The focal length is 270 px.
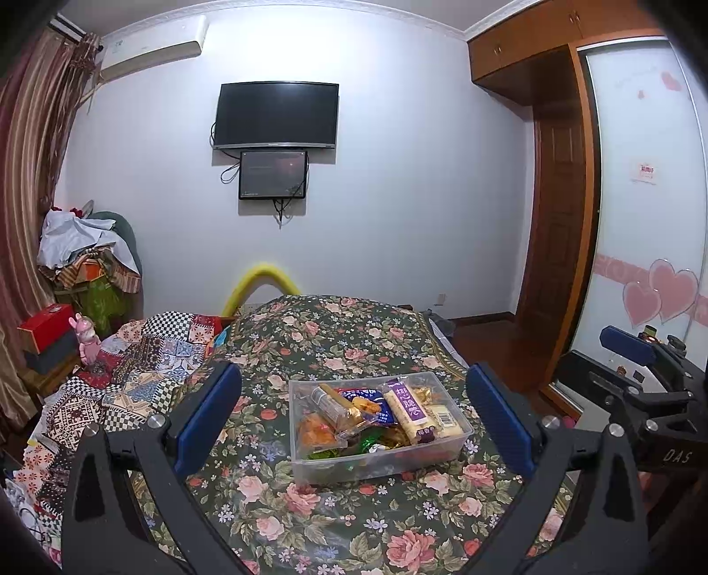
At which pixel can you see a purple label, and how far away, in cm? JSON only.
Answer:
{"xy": [409, 409], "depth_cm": 33.9}

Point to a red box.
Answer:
[46,327]

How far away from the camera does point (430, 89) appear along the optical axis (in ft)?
4.91

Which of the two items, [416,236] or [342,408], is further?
[416,236]

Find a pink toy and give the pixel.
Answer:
[88, 343]

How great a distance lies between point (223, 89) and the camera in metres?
1.14

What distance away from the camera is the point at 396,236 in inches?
70.12

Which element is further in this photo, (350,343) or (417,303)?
(417,303)

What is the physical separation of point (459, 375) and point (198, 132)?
5.809 feet

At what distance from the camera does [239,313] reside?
63.94 inches

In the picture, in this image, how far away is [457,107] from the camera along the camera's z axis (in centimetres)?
158.7

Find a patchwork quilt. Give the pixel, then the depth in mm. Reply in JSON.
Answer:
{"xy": [145, 376], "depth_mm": 651}

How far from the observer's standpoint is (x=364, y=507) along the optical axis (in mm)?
266

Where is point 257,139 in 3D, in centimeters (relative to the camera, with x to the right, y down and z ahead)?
(-55.1, -82.6, 130.8)

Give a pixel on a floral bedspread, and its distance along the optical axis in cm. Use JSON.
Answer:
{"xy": [336, 350], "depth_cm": 72.5}

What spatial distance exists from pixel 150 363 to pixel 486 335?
223.5 centimetres

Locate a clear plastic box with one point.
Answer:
(447, 449)

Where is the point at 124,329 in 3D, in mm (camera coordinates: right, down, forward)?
(-1027, 194, 875)

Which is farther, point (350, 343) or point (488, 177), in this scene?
point (488, 177)

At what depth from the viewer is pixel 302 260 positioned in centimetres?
167.0

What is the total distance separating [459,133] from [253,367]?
1.95m

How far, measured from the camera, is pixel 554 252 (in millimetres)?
1712

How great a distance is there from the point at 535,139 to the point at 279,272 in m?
2.35
